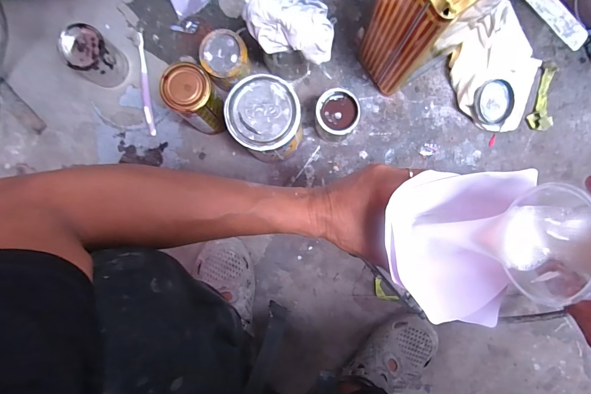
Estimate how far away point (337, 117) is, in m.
0.52
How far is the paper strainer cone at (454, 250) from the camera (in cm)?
27.9
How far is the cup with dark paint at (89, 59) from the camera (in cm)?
53.8
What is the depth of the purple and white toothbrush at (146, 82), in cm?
57.3
